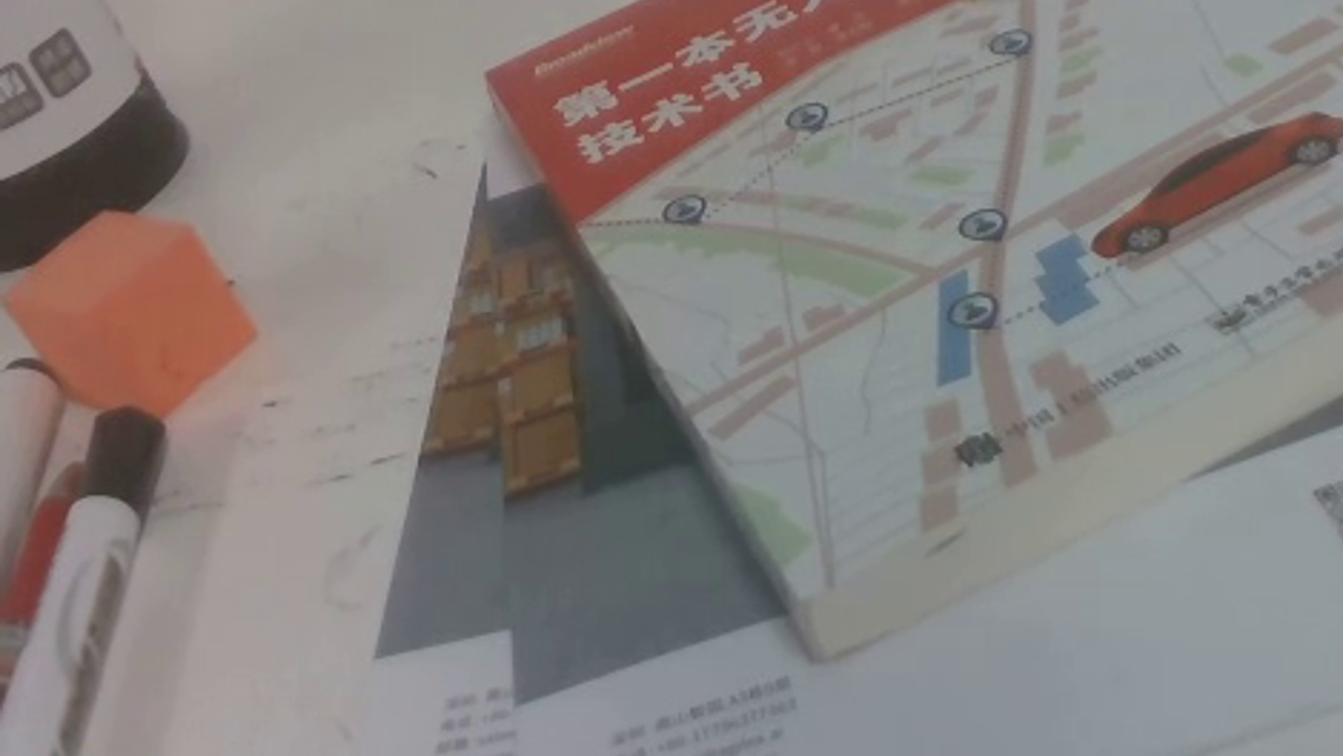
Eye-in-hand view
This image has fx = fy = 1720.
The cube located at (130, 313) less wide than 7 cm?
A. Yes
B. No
A
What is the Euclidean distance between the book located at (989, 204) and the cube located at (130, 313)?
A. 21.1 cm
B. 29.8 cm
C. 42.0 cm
A
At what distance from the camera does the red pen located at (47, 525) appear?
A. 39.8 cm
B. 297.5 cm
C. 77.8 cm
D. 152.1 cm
A
